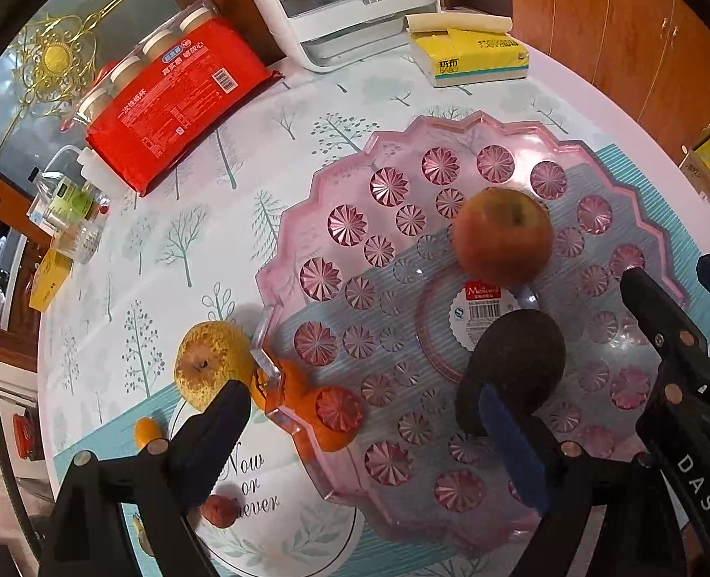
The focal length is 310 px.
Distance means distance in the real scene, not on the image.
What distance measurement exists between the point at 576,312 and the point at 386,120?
272 mm

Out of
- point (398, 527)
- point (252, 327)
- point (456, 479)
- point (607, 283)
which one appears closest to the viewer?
point (398, 527)

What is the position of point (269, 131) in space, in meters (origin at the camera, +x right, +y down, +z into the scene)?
(-0.113, -0.208, 0.354)

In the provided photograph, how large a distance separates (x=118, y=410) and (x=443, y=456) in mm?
362

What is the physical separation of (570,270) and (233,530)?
1.147ft

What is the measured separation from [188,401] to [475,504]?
0.653ft

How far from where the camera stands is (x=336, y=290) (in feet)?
0.670

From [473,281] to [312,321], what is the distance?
11.9cm

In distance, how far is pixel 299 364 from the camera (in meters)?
0.172

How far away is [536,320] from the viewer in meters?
0.147

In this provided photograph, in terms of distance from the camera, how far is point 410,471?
14.2 centimetres

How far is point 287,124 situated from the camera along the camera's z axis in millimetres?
350

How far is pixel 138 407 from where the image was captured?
25.9cm

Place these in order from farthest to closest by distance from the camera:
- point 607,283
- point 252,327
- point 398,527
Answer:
point 252,327, point 607,283, point 398,527

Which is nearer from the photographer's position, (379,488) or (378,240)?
(379,488)

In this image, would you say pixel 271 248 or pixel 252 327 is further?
pixel 271 248

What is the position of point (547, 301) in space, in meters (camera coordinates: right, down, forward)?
(0.142, 0.008, 0.192)

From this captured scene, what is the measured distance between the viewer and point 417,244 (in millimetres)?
225

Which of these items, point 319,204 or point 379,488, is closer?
point 379,488

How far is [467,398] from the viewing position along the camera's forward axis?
0.503 feet

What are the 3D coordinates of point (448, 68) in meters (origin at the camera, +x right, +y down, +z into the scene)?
(0.109, -0.264, 0.281)

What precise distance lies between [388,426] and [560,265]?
0.551 feet

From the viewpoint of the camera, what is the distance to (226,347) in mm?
198
